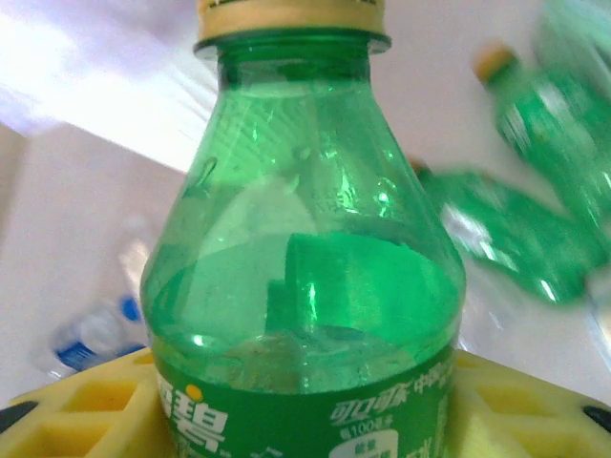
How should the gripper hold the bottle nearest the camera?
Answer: Gently around the body, without crushing it.
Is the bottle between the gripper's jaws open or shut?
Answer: It is shut, with its cap on.
Say the depth of point x=108, y=80. Give it in centimetres.
Answer: 20.5 centimeters
Depth reading at the green yellow-capped plastic bottle located at x=305, y=239? Give it in centimetres.
Answer: 5.8 centimeters
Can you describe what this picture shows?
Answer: A yellow gripper is around a green plastic bottle with a yellow cap, with more green bottles and a clear bottle with a blue cap and label blurred on a pale surface behind it.
What's farther from the viewpoint: point x=43, y=137 or the matt yellow cap located at x=286, y=15?
Answer: point x=43, y=137
depth of point x=351, y=88
Give it in centimetres.
Answer: 6.8 centimeters
